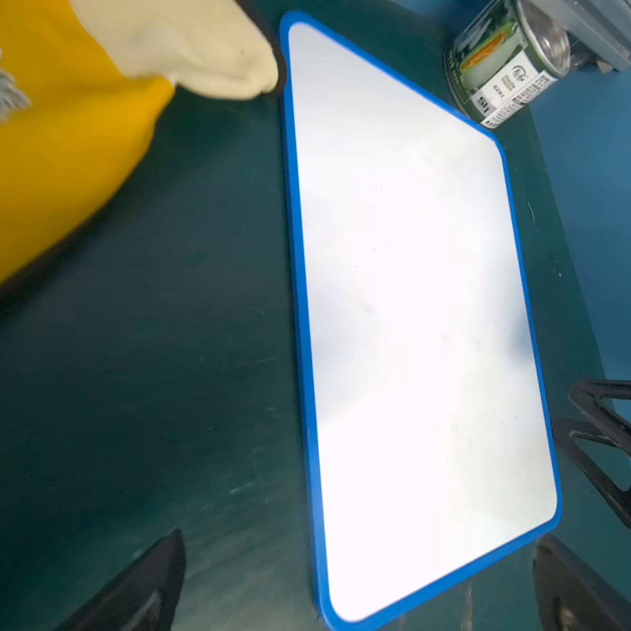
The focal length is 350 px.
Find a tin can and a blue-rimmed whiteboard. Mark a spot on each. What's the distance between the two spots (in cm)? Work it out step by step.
Tin can: at (507, 58), depth ≈ 25.1 cm
Blue-rimmed whiteboard: at (430, 452), depth ≈ 19.6 cm
Gap across the image ≈ 25.3 cm
Depth gap = 25.1 − 19.6 = 5.5 cm
Distance = √(gap across the image² + depth gap²) = √(25.3² + 5.5²) = 25.9 cm
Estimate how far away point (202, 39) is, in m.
0.141
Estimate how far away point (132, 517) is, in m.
0.116
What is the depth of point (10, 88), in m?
0.103
